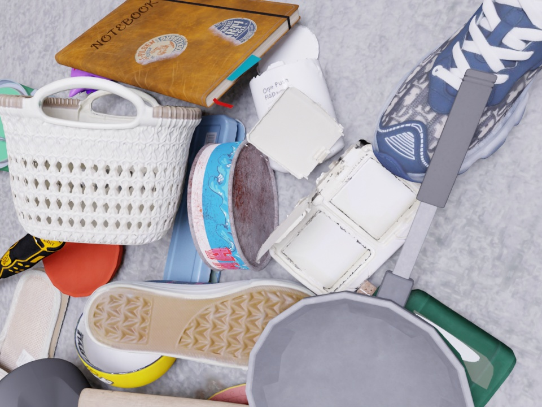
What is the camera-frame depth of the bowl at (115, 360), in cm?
58.2
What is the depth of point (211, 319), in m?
0.483
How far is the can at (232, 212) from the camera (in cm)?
51.7
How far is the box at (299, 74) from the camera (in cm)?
53.7
